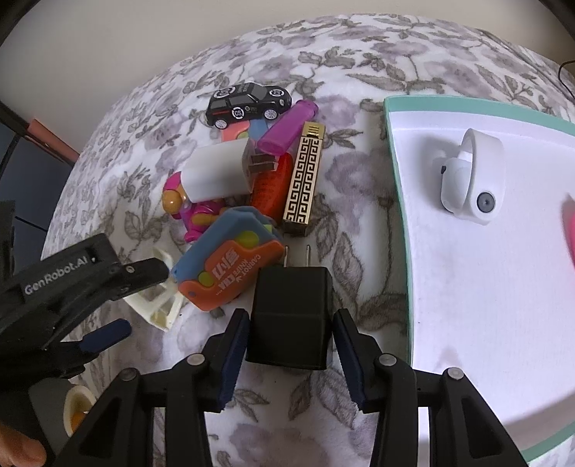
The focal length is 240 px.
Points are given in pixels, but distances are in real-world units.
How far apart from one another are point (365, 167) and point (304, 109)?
71 mm

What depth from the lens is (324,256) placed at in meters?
0.14

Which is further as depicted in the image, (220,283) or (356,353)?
(220,283)

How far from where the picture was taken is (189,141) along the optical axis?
239mm

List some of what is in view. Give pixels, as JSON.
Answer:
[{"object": "plain cream wall", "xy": [137, 31]}]

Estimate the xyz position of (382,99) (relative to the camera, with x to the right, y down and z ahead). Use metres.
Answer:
(0.081, -0.117, 0.169)

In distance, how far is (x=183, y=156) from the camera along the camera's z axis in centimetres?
23.2

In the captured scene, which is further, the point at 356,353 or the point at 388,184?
the point at 388,184

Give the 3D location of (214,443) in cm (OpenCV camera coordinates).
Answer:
(-5.3, 15.0, 11.5)

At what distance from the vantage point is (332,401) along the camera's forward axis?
0.11 metres

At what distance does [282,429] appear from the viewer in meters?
0.11

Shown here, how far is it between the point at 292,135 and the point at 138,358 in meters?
0.23

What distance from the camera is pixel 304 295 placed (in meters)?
0.11

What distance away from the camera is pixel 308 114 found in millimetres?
172

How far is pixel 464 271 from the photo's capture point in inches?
4.14

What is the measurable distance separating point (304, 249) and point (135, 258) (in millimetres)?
175

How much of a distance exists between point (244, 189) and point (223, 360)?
10.1 centimetres

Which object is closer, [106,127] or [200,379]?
[200,379]
